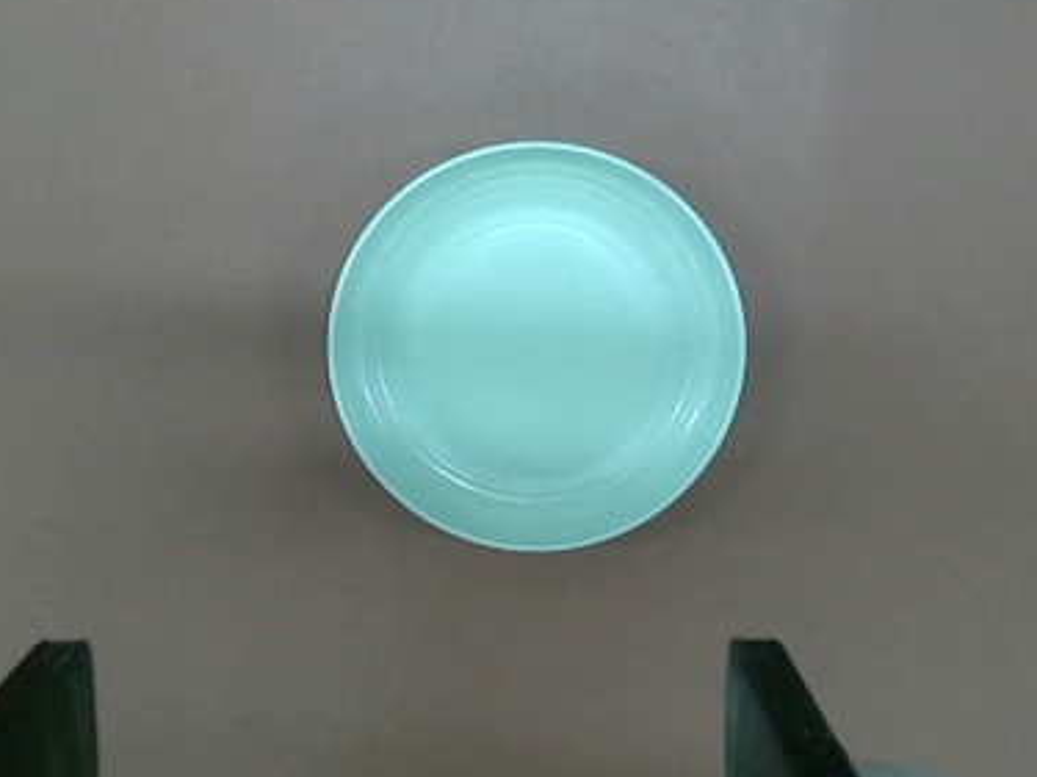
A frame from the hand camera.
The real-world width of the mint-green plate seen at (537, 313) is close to 7.8 inches.
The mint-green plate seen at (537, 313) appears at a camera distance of 20.8 inches.
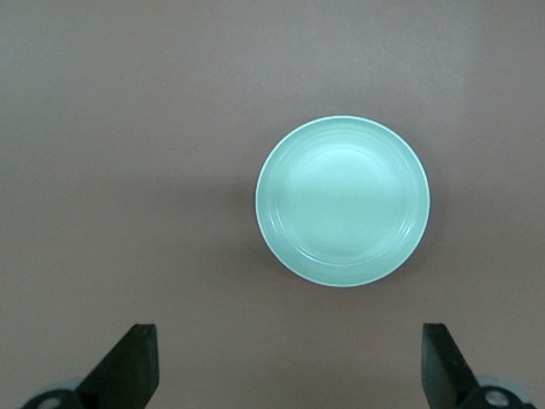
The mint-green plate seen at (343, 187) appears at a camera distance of 20.9 inches.
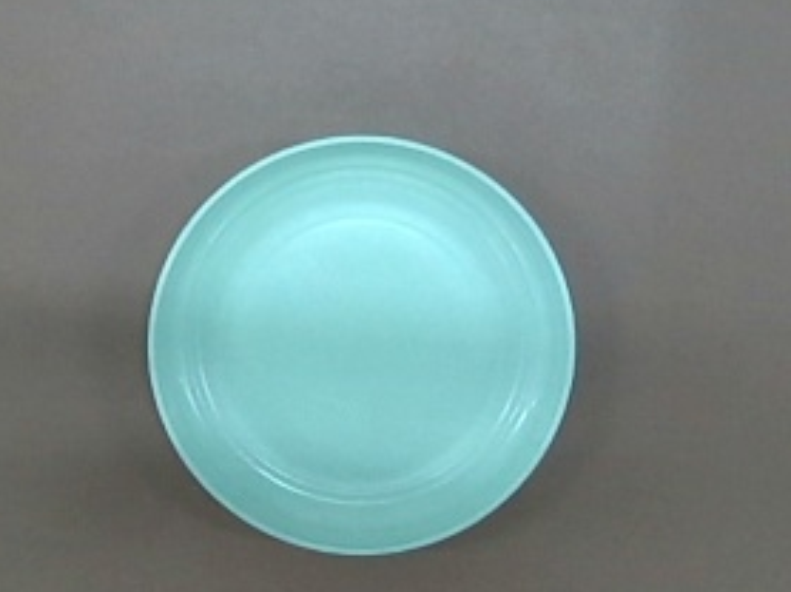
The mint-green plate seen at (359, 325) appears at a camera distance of 21.0 inches.
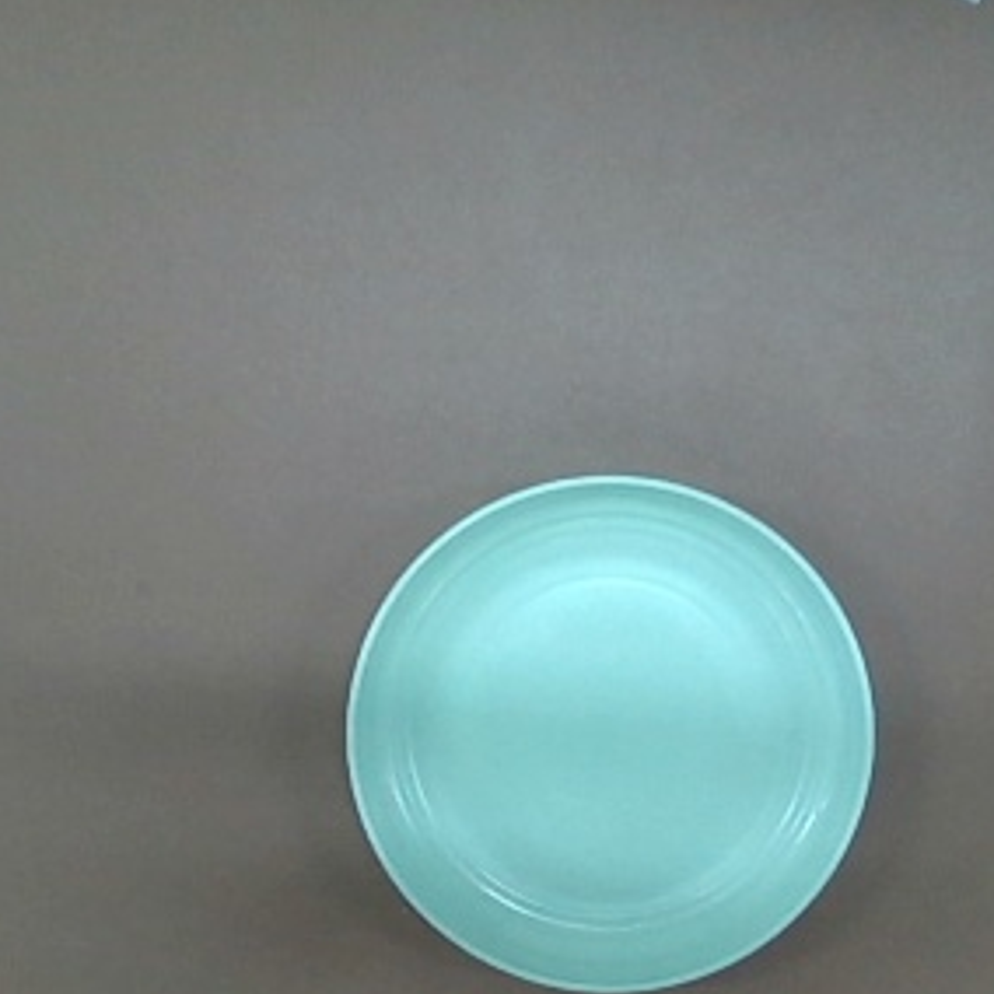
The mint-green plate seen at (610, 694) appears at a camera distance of 20.9 inches.
